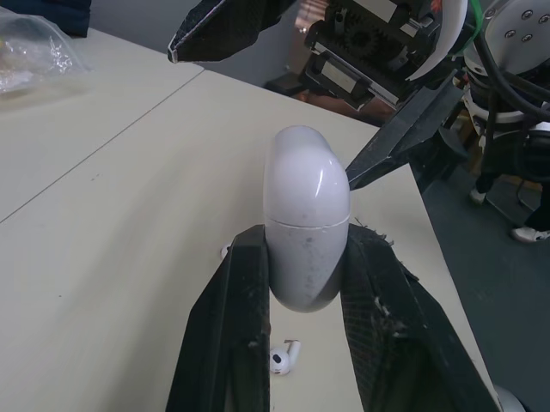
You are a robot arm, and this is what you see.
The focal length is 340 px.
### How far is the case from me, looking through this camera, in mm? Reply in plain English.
Its depth is about 73 mm.

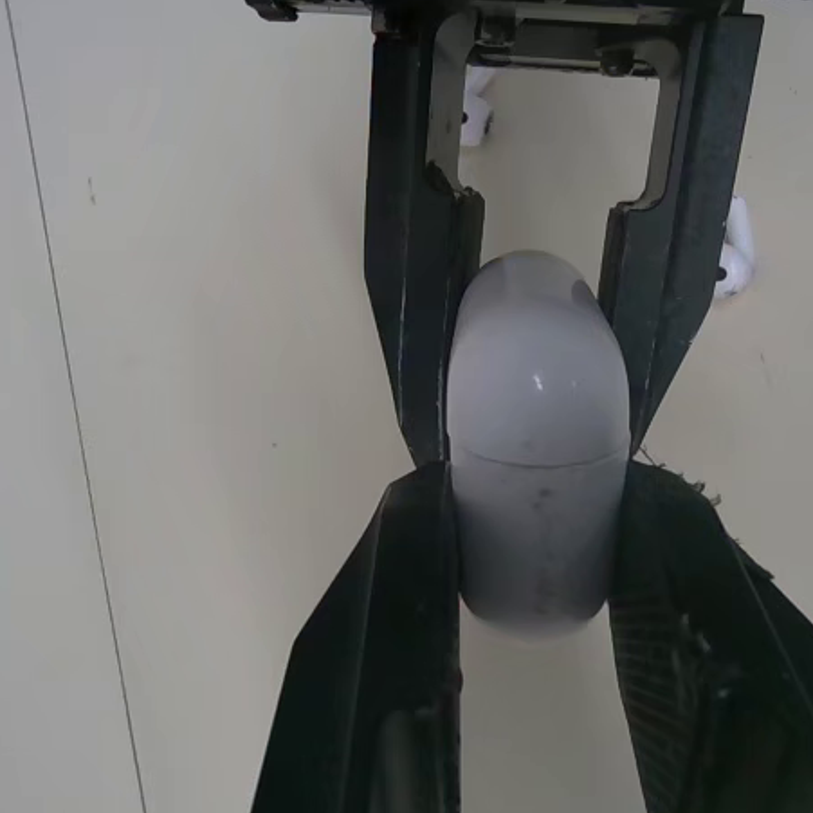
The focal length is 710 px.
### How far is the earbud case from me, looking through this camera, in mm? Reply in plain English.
Its depth is about 76 mm.

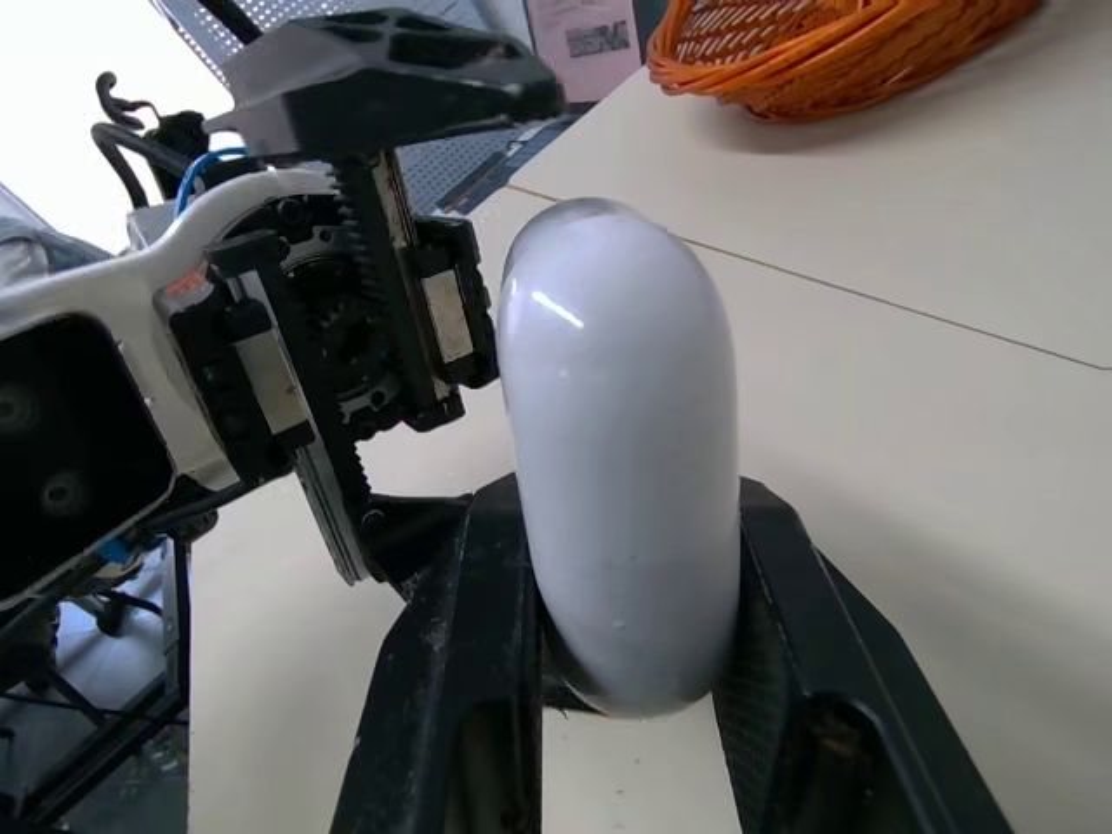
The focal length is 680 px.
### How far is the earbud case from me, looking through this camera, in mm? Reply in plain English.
Its depth is about 60 mm.

